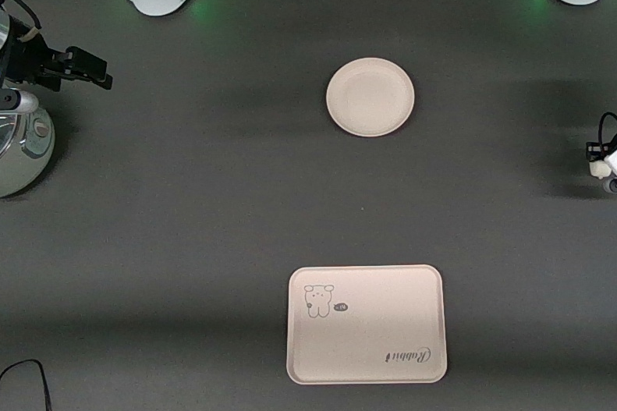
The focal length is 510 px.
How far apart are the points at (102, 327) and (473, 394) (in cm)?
73.1
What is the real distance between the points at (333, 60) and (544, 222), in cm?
59.4
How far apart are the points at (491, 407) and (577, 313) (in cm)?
24.3
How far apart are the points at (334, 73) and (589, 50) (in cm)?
59.6
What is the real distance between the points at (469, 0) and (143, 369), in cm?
108.2
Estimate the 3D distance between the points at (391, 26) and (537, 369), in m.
0.799
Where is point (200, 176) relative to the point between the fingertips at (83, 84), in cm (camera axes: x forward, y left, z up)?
34.9, -7.0, -15.1
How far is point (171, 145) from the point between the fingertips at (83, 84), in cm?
38.8
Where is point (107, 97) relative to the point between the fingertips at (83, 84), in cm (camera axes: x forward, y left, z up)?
42.6, 17.1, 3.3
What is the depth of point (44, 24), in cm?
127.8
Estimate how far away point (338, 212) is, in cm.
107.6
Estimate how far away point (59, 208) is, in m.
1.108
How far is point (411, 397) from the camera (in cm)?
94.7
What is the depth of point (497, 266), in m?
1.020
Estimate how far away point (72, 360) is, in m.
0.991
